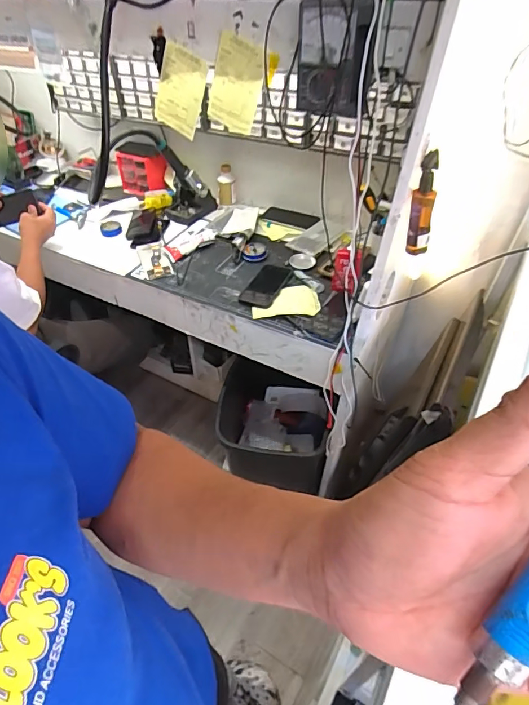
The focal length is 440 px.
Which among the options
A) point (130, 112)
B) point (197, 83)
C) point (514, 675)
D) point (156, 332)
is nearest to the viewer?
point (514, 675)

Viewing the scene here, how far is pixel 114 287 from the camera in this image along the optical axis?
110.6cm

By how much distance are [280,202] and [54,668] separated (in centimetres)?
132.1

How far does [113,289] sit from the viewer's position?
1.112 meters

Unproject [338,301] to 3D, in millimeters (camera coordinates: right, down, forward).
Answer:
(209, -148, 1314)

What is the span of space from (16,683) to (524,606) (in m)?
0.173

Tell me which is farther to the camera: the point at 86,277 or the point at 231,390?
the point at 231,390

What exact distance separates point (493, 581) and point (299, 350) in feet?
2.562

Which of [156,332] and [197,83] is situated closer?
[197,83]

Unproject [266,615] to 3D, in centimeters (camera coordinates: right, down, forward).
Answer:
(0.0, 75.3, 122.1)

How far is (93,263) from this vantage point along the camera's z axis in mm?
1092

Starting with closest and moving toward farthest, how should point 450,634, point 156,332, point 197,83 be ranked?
point 450,634, point 197,83, point 156,332

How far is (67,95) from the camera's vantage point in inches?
45.00

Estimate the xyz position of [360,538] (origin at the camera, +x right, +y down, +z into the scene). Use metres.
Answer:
(0.035, 0.070, 0.166)

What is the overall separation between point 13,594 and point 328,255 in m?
1.070

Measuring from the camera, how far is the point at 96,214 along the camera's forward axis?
4.164 feet

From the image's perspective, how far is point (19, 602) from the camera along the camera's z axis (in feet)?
0.488

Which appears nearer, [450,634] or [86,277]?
[450,634]

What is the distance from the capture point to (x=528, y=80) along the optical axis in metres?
0.881

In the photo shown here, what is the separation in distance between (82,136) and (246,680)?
5.262ft

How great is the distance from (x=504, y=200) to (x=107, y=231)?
38.02 inches

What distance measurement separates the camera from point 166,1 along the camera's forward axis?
2.484ft

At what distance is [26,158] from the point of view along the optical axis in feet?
4.550
